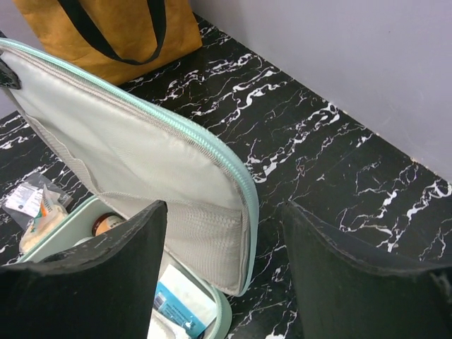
The forward offset of the lid from the gripper's fingertips along the approach axis is 0.06 metres.
Relative to the end effector, the lid falls on the left.
